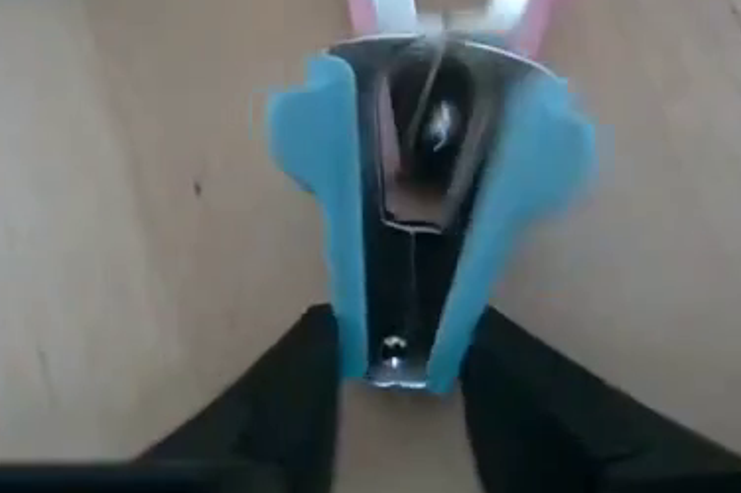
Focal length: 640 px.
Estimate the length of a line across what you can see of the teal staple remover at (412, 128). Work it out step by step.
True size: about 4.0 cm
Endpoints: (268, 124), (593, 134)
Size in the image = sqrt((593 - 268)^2 + (134 - 124)^2) = 325 px
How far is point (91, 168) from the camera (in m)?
0.120
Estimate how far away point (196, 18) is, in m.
0.121
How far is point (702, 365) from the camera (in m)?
0.104
